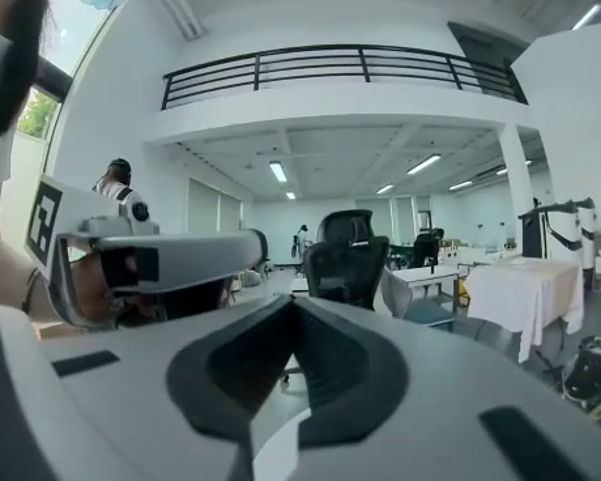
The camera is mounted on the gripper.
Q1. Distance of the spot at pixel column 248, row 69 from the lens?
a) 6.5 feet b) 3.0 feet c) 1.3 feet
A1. a

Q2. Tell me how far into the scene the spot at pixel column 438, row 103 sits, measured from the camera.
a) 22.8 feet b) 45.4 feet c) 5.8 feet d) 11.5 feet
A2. c

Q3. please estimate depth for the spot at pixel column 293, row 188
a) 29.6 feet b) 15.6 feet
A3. b

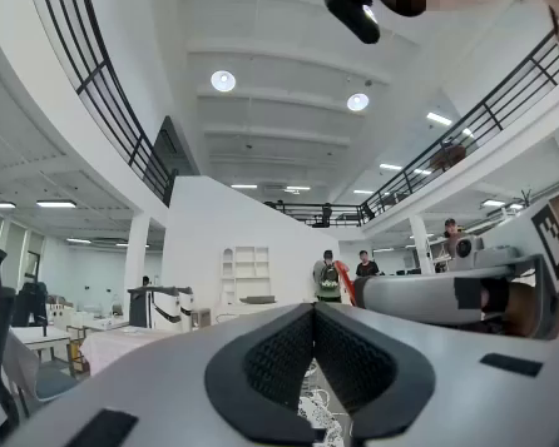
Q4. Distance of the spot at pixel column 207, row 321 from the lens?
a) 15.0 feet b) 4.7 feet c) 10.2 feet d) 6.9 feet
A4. c

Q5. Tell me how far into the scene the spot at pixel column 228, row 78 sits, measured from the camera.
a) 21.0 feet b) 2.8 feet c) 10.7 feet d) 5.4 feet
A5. c

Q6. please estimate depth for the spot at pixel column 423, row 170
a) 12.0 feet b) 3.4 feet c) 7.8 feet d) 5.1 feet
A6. a

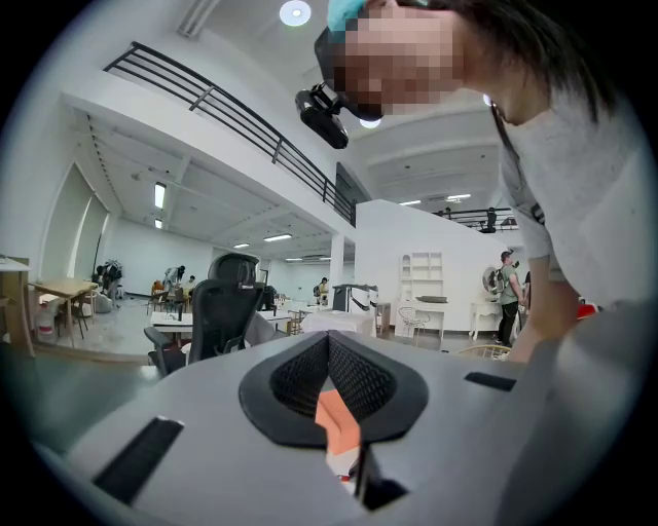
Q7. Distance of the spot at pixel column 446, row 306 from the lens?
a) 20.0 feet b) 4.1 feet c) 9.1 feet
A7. c

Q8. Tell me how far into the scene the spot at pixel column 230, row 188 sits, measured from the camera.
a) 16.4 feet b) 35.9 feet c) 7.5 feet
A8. c

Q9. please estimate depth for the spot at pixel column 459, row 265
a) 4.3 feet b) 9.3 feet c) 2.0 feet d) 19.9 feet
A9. b

